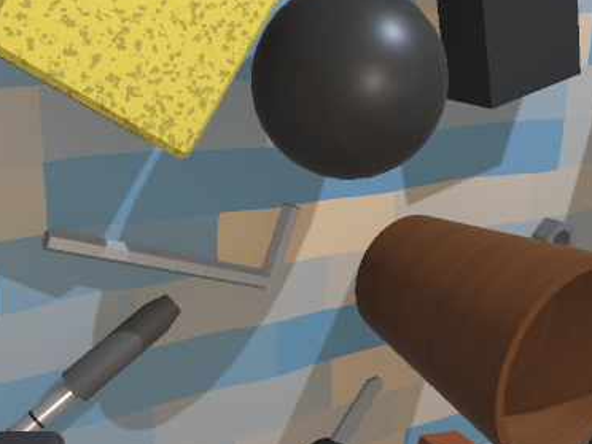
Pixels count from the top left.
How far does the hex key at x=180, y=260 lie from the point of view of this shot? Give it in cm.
24.1 cm
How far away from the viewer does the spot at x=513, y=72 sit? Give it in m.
0.266 m
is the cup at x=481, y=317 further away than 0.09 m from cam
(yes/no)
Yes
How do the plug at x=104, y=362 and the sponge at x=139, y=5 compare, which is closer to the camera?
The sponge
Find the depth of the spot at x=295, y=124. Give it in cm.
20.8 cm
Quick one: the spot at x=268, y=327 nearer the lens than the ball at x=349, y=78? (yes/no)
No
